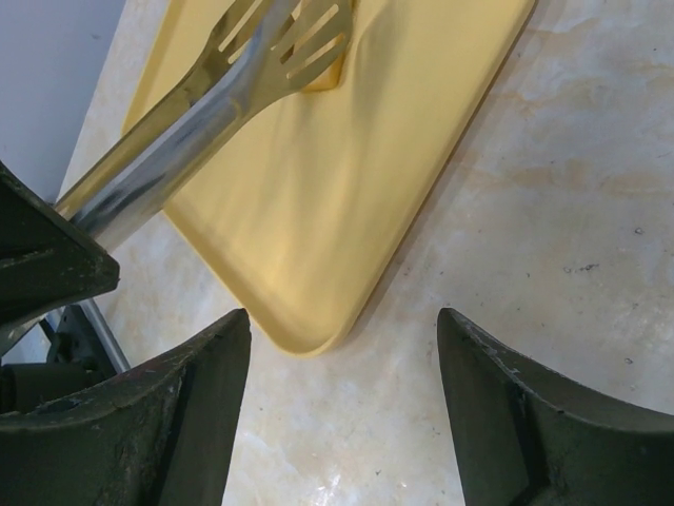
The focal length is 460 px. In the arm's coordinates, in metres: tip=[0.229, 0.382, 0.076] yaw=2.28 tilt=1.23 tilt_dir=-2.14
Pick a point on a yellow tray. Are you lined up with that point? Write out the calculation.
Yellow tray: at (292, 213)
Where the gripper would land if lowered straight down: (435, 332)
Gap right in the picture ~ -0.084 m
Gap up in the picture ~ 0.071 m
Picture right, in the arm's axes = (cos(yaw), sin(yaw)) = (cos(2.28), sin(2.28)) = (-0.651, 0.759)
Picture up, in the arm's axes = (-sin(yaw), cos(yaw)) = (-0.759, -0.651)
Move = gap right * picture right + gap up * picture up = -0.084 * (-0.651, 0.759) + 0.071 * (-0.759, -0.651) = (0.001, -0.110) m
Target = tip + move = (0.229, 0.382) + (0.001, -0.110) = (0.230, 0.272) m
Distance to move = sqrt(0.001**2 + (-0.110)**2) = 0.110 m
Lined up (within 0.02 m)? 0.110 >= 0.02, so no
